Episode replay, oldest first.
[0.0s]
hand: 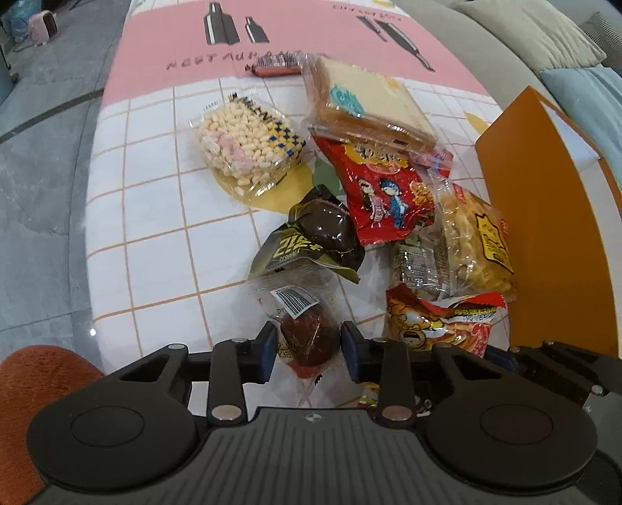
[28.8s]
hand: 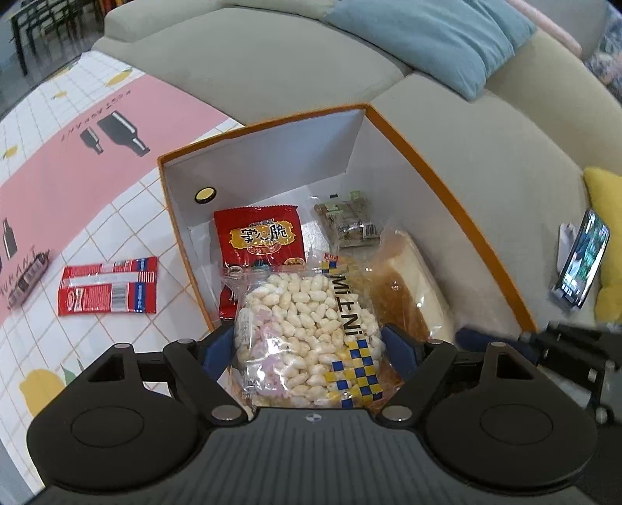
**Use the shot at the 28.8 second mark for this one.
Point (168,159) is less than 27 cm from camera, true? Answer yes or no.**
Yes.

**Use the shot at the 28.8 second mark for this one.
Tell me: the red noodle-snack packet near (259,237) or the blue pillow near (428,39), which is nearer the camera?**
The red noodle-snack packet.

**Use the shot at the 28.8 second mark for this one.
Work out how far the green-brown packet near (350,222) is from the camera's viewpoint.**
About 30.0 cm.

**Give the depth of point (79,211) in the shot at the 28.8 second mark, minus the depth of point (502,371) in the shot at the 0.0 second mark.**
21.7 cm.

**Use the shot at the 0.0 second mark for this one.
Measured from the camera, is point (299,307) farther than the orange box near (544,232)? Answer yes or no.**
No.

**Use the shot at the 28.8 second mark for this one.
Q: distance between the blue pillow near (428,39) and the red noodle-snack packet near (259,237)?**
About 57.9 cm.

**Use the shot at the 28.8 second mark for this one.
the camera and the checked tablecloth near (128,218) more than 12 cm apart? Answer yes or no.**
Yes.

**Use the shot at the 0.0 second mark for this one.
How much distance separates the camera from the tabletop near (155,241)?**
About 18.2 cm.

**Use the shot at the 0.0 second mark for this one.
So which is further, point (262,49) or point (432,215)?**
Point (262,49).

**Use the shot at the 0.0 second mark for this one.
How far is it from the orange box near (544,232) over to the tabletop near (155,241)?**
About 31.4 cm.

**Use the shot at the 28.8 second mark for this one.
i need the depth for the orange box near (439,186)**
About 22.8 cm.

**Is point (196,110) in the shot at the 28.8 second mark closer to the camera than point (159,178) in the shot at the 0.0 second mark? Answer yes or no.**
No.

